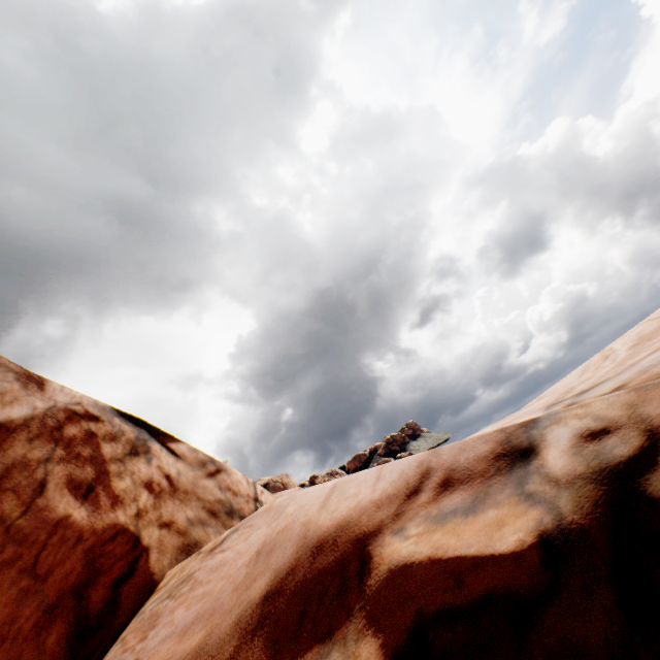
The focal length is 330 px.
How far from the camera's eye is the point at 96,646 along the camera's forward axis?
448 cm

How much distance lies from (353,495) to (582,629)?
271 cm

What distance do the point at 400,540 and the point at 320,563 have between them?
0.97m

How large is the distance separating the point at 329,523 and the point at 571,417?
274 cm

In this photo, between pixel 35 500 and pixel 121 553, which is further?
pixel 121 553

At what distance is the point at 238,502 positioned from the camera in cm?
808

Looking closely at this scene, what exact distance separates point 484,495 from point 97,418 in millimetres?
6990

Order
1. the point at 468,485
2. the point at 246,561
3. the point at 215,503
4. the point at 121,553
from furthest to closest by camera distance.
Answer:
the point at 215,503
the point at 121,553
the point at 246,561
the point at 468,485

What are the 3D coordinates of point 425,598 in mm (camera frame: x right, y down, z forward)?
(635, 1789, 2197)

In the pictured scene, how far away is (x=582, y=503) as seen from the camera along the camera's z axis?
212cm

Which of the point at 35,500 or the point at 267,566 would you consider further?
the point at 35,500

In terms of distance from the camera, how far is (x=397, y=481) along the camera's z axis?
3.73 m

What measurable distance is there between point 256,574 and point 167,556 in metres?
2.72

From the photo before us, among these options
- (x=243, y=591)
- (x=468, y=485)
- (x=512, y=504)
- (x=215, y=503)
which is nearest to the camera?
(x=512, y=504)

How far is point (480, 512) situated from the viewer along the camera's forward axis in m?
2.58

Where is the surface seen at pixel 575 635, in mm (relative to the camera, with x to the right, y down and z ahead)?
(1167, 1451, 1566)

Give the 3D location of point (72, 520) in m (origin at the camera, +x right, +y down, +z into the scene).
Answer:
(-3.93, 2.90, 5.04)

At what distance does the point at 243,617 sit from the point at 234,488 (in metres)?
5.32

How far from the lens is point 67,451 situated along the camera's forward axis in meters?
5.59

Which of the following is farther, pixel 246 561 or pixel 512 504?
pixel 246 561

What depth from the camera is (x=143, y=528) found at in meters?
5.68

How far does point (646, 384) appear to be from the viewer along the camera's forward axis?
108 inches

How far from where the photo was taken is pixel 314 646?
2469mm
